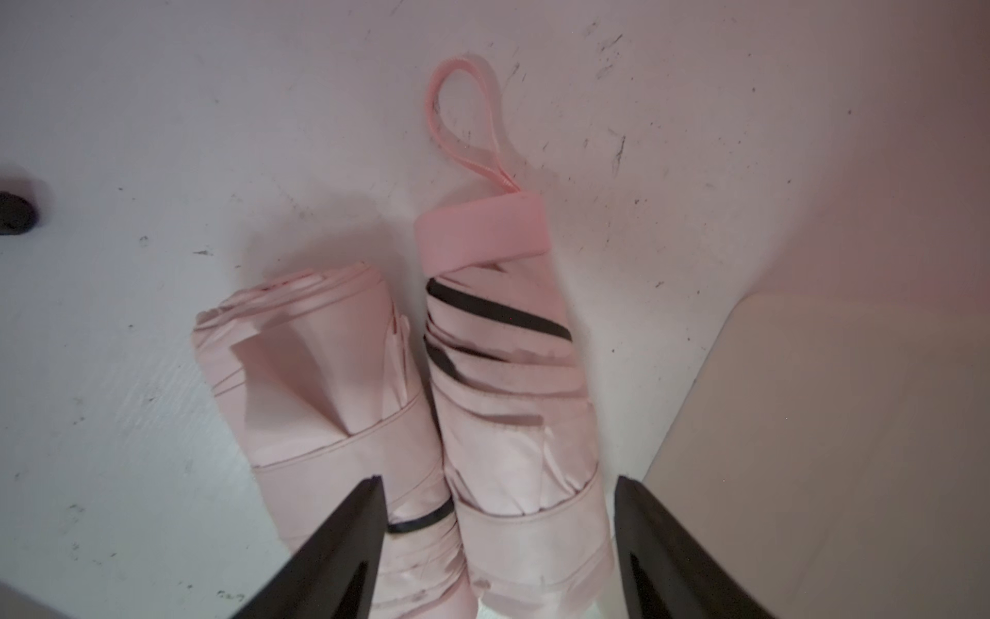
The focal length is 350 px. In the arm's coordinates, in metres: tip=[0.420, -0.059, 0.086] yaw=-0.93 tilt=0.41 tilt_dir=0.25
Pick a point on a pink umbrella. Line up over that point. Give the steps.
Pink umbrella: pixel (507, 375)
Spot straight below the gripper: (483, 443)
Gap right in the image ≈ 0.010 m
Gap up in the image ≈ 0.023 m
Image right, in the arm's axes = (cos(yaw), sin(yaw)) = (cos(-0.93), sin(-0.93)) = (0.598, -0.802)
Image up, in the arm's axes = (-sin(yaw), cos(yaw)) = (0.802, 0.598)
Move = gap right × image right + gap up × image up = 0.010 × (0.598, -0.802) + 0.023 × (0.802, 0.598) = (0.024, 0.006) m
Target = tip + move = (0.420, -0.059) + (0.024, 0.006) = (0.444, -0.053) m
Length of the move = √(0.024² + 0.006²) = 0.025 m
Lined up already (within 0.02 m)? 0.025 ≥ 0.02, so no
